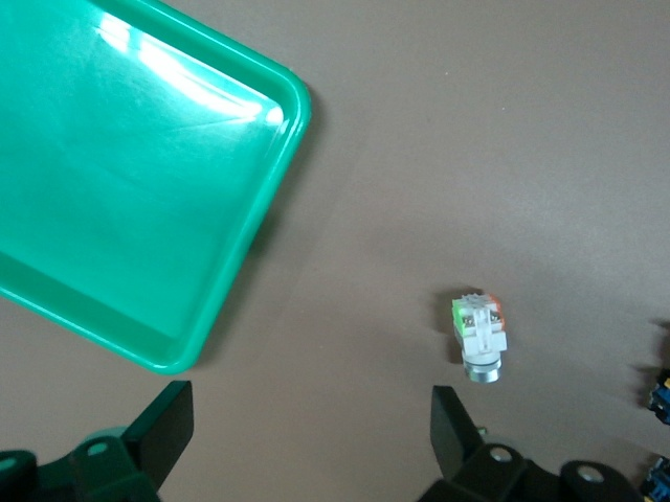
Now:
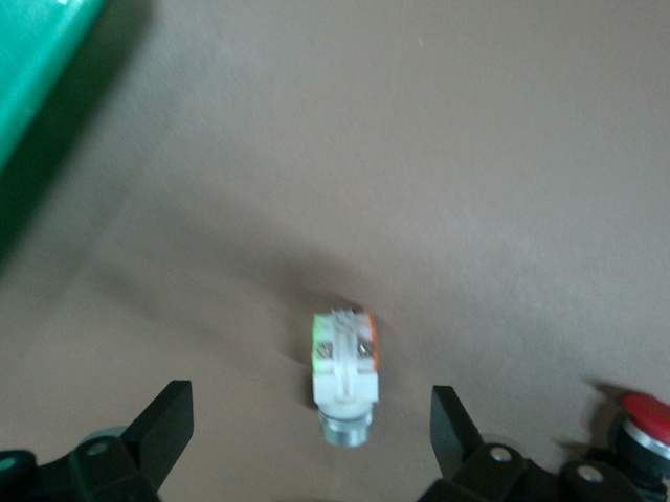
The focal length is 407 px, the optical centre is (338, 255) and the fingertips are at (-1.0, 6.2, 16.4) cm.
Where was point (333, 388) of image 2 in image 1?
[477, 345]
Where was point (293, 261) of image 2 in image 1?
[431, 267]
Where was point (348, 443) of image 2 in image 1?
[486, 380]
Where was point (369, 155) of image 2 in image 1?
[475, 188]
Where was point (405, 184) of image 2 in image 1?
[502, 204]
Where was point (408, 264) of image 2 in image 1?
[511, 256]
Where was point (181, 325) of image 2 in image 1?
[362, 319]
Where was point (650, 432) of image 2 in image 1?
out of view
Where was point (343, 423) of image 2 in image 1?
[483, 367]
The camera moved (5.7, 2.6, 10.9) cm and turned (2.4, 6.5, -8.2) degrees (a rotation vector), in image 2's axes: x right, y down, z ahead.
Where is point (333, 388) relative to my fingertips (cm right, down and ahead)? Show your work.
Match in image 1: (477, 345)
Lens distortion: small
With the camera's turn undone = (477, 345) rotated by (-2.4, -6.5, 8.2) degrees = (414, 375)
Disparity in x = 414 - 333 = 81 px
Pixels from centre = 414 - 338 = 76 px
Depth = (focal length * move right - pixels from centre * move ahead) / disparity = (407 * 5.7 - 76 * 10.9) / 81 = (2319.9 - 828.4) / 81 = 1491.5 / 81 = 18.4 cm
Right of the camera = (x - centre x) * depth / focal length = (333 - 338) * 18.4 / 407 = -0.2 cm
Down from the camera = (y - centre y) * depth / focal length = (388 - 255) * 18.4 / 407 = 6.0 cm
From the fingertips = (right, down, depth) - fingertips = (-0.2, 6.0, 18.4) - (-1.0, 6.2, 16.4) = (0.8, -0.2, 2.0) cm
Between the fingers? no
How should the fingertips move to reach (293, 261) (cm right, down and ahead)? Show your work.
Match in image 1: (431, 267)
Lens distortion: small
With the camera's turn undone = (431, 267) rotated by (-2.4, -6.5, 8.2) degrees = (380, 293)
Disparity in x = 380 - 293 = 87 px
Pixels from centre = 380 - 338 = 42 px
Depth = (focal length * move right - pixels from centre * move ahead) / disparity = (407 * 5.7 - 42 * 10.9) / 87 = (2319.9 - 457.8) / 87 = 1862.1 / 87 = 21.4 cm
Right of the camera = (x - centre x) * depth / focal length = (293 - 338) * 21.4 / 407 = -2.4 cm
Down from the camera = (y - centre y) * depth / focal length = (261 - 255) * 21.4 / 407 = 0.3 cm
From the fingertips = (right, down, depth) - fingertips = (-2.4, 0.3, 21.4) - (-1.0, 6.2, 16.4) = (-1.4, -5.9, 5.0) cm
Between the fingers? no
